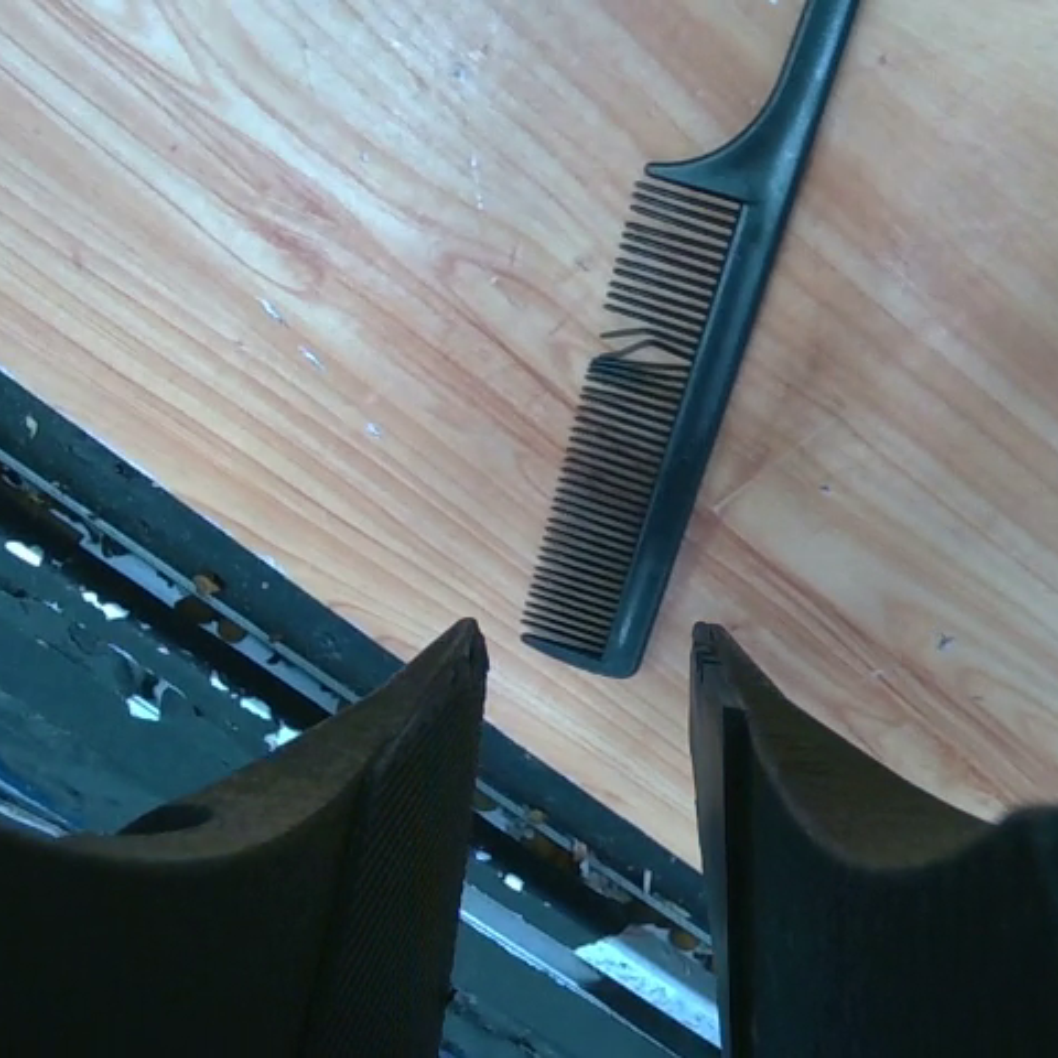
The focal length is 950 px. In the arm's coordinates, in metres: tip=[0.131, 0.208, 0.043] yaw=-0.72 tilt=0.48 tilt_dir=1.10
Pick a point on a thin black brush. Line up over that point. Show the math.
Thin black brush: pixel (710, 203)
Spot straight below the gripper: (620, 557)
Gap right in the picture ≈ 0.014 m
Gap up in the picture ≈ 0.064 m
Picture right, in the arm's axes = (cos(yaw), sin(yaw)) = (cos(-0.72), sin(-0.72)) = (0.752, -0.659)
Picture up, in the arm's axes = (-sin(yaw), cos(yaw)) = (0.659, 0.752)
Move = gap right · picture right + gap up · picture up = 0.014 · (0.752, -0.659) + 0.064 · (0.659, 0.752) = (0.053, 0.039) m
Target = tip + move = (0.131, 0.208) + (0.053, 0.039) = (0.184, 0.247) m
Distance to move = √(0.053² + 0.039²) = 0.066 m
Lined up to begin with (within 0.02 m)? 0.066 ≥ 0.02, so no
